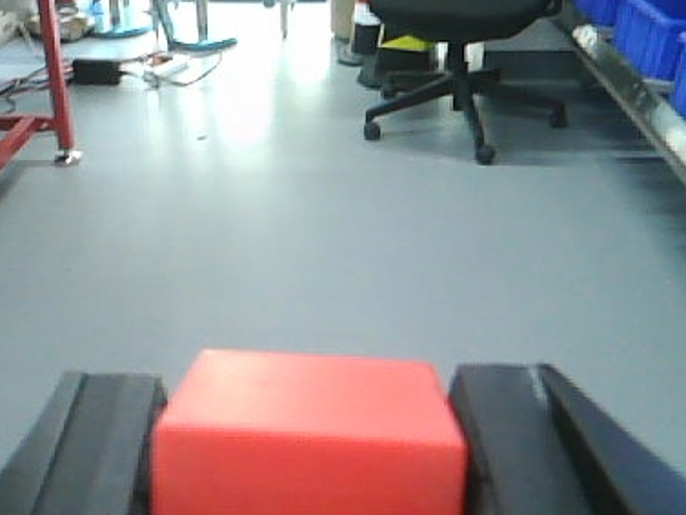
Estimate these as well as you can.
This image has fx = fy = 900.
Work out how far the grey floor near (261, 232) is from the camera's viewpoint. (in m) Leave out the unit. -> 2.234
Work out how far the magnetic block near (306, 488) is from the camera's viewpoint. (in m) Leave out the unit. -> 0.092
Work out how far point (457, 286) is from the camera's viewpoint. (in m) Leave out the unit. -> 2.024
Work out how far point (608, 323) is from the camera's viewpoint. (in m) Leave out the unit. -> 1.906
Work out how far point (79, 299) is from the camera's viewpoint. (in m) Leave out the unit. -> 1.983
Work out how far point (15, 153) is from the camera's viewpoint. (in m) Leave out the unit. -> 2.690
